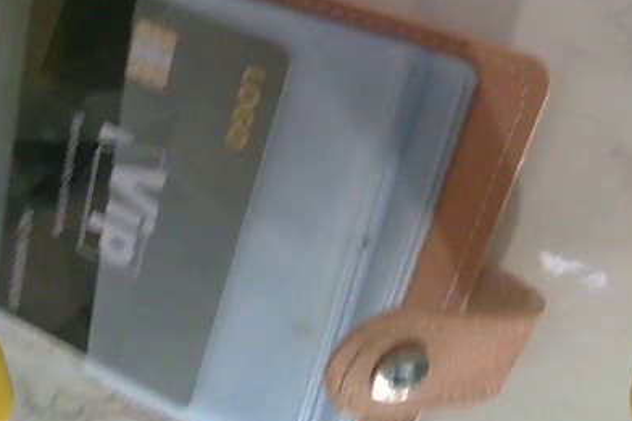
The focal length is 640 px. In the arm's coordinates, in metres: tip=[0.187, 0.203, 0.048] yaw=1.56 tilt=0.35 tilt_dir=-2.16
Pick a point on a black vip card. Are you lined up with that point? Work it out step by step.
Black vip card: at (150, 99)
Where the gripper would land: (364, 287)
Gap right in the picture ~ -0.041 m
Gap up in the picture ~ 0.034 m
Picture right, in the arm's axes = (cos(yaw), sin(yaw)) = (cos(1.56), sin(1.56)) = (0.011, 1.000)
Picture up, in the arm's axes = (-sin(yaw), cos(yaw)) = (-1.000, 0.011)
Move = gap right * picture right + gap up * picture up = -0.041 * (0.011, 1.000) + 0.034 * (-1.000, 0.011) = (-0.034, -0.041) m
New position = tip + move = (0.187, 0.203) + (-0.034, -0.041) = (0.153, 0.162) m
Distance to move = sqrt((-0.034)**2 + (-0.041)**2) = 0.053 m
Lined up (within 0.02 m)? 0.053 >= 0.02, so no
